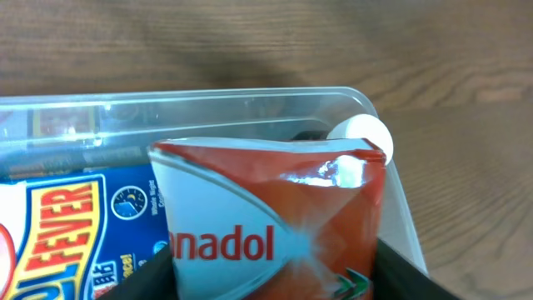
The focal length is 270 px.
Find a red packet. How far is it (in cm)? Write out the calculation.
Pixel: (272, 202)
Opposite edges: (167, 218), (379, 218)
Size in the image = 379 - 167 = 212 px
Real size ≈ 5.5 cm
Distance = focal length × real size / size in the image = 270 × 5.5 / 212 = 7.0 cm
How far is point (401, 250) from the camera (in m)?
0.144
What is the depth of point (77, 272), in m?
0.149
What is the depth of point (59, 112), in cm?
11.7
